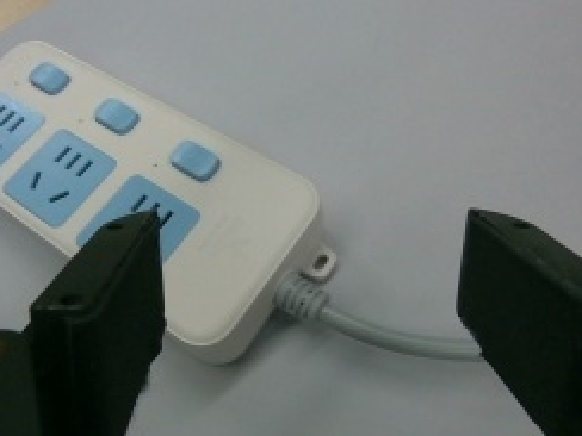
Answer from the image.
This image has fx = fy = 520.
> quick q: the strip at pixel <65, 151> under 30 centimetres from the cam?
yes
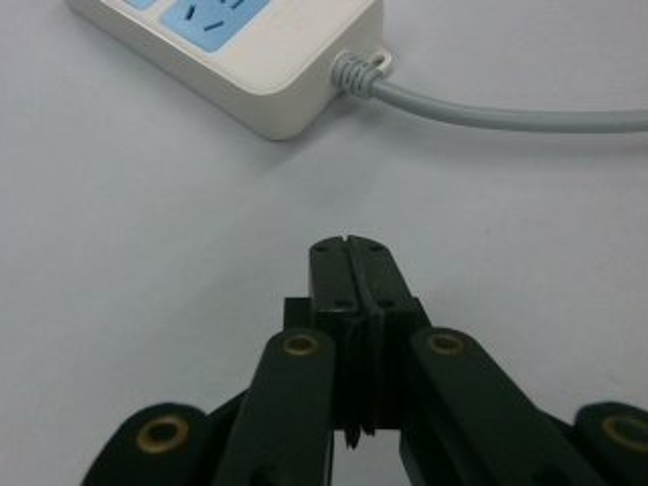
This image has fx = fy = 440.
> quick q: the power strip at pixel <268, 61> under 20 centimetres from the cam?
yes
